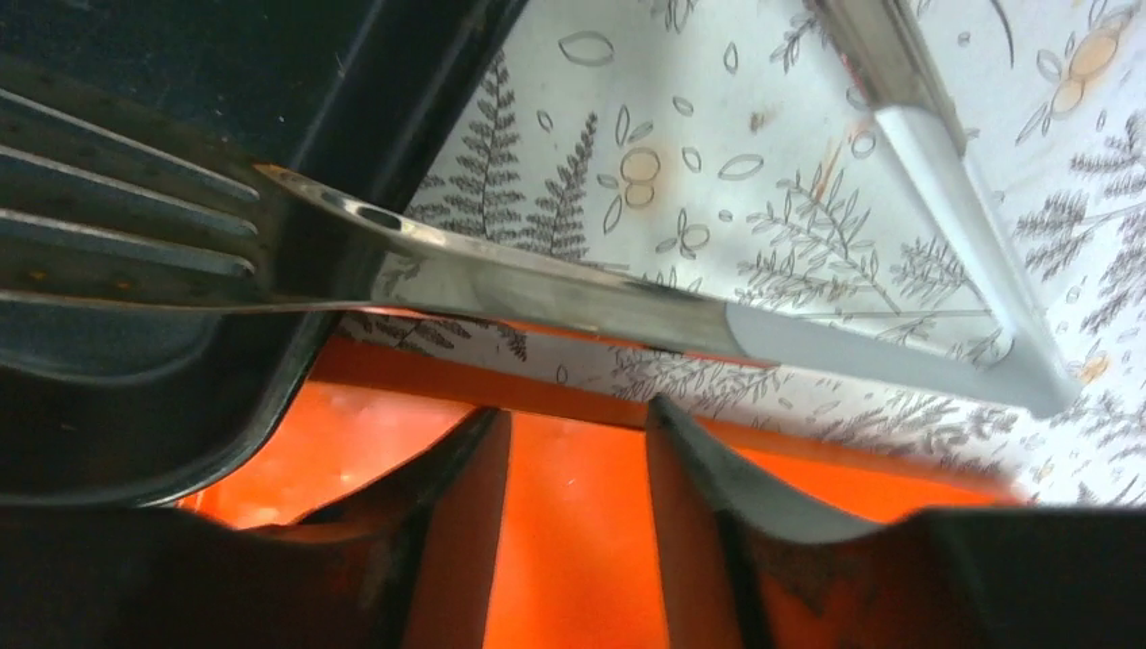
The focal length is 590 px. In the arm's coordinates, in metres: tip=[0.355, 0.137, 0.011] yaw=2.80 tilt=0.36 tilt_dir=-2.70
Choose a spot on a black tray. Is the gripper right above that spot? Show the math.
Black tray: pixel (145, 395)
Going straight down, the gripper lands at: (568, 385)
Offset right in the image ≈ -0.090 m
Offset up in the image ≈ 0.024 m
Image right, in the arm's axes = (cos(yaw), sin(yaw)) = (cos(2.80), sin(2.80)) = (-0.942, 0.335)
Image up, in the arm's axes = (-sin(yaw), cos(yaw)) = (-0.335, -0.942)
Move = offset right * image right + offset up * image up = -0.090 * (-0.942, 0.335) + 0.024 * (-0.335, -0.942) = (0.077, -0.053) m
Goal = tip + move = (0.355, 0.137) + (0.077, -0.053) = (0.432, 0.084) m
Distance to move = sqrt(0.077^2 + (-0.053)^2) = 0.093 m
Lined up (within 0.02 m)? 0.093 >= 0.02, so no
